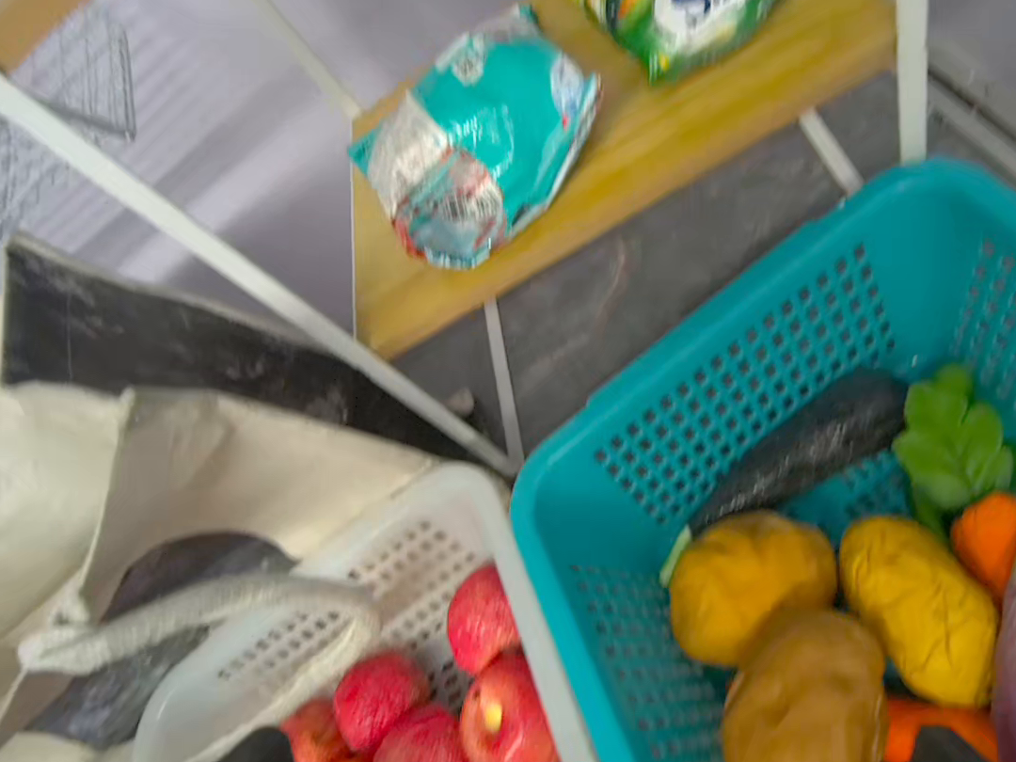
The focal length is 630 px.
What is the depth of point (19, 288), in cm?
24.9
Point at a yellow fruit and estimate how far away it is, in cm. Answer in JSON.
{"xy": [755, 569], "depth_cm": 29.8}
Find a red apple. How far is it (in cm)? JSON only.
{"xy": [505, 730], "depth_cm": 31.9}
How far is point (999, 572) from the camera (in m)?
0.273
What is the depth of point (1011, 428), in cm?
32.4
